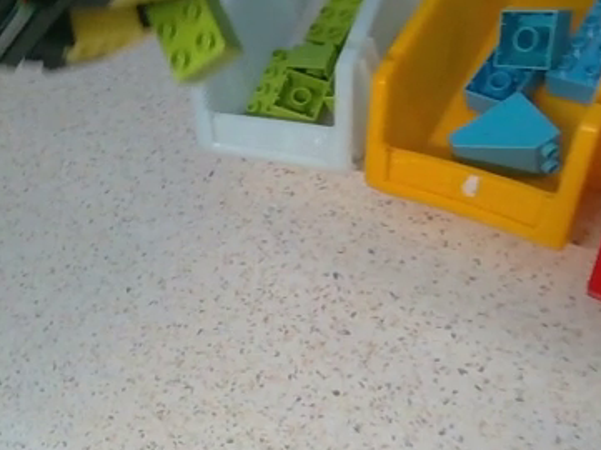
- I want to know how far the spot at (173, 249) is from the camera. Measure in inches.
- Roughly 18 inches.
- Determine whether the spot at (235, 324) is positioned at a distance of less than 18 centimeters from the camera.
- No.
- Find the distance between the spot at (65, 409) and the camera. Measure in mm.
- Roughly 432 millimeters.
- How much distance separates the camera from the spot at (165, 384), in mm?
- Roughly 415 millimeters.
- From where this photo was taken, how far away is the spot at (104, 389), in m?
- Roughly 0.43 meters.
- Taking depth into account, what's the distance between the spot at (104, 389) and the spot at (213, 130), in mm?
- Roughly 192 millimeters.
